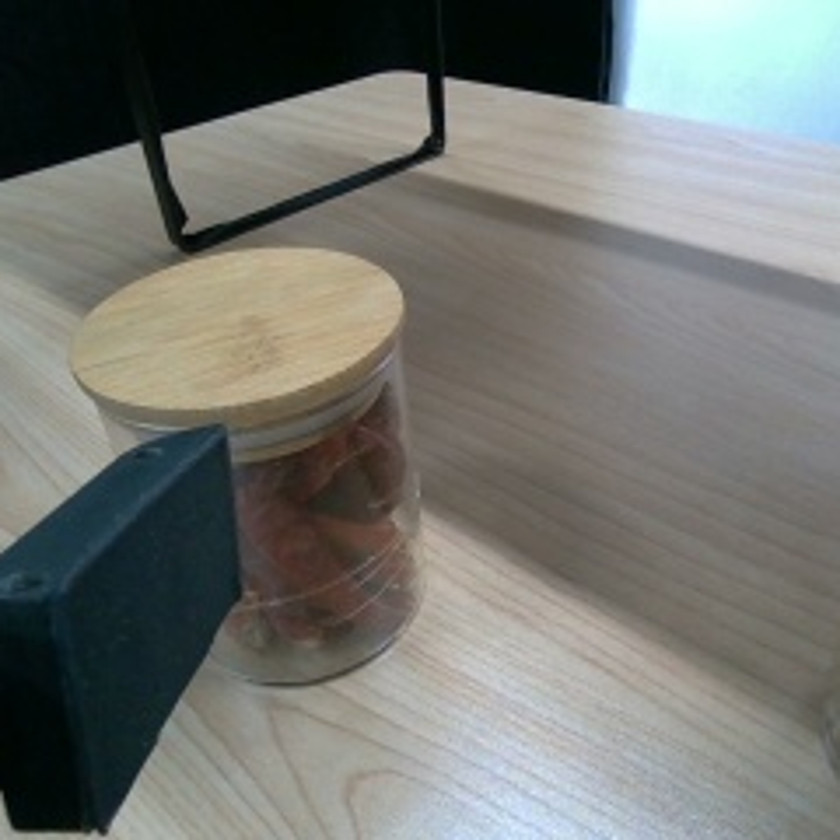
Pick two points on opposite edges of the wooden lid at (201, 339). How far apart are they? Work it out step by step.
True size: about 6.5 cm
Opposite edges: (75, 339), (393, 339)
Apparent size = 393 - 75 = 318 px
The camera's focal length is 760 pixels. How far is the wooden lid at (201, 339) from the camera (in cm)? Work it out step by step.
Depth = focal length * true size / apparent size = 760 * 6.5 / 318 = 15.5 cm
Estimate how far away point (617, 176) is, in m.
0.46
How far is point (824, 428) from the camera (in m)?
0.26
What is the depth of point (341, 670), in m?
0.18
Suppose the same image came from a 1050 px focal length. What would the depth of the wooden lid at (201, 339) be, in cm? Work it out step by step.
Depth = focal length * true size / apparent size = 1050 * 6.5 / 318 = 21.5 cm
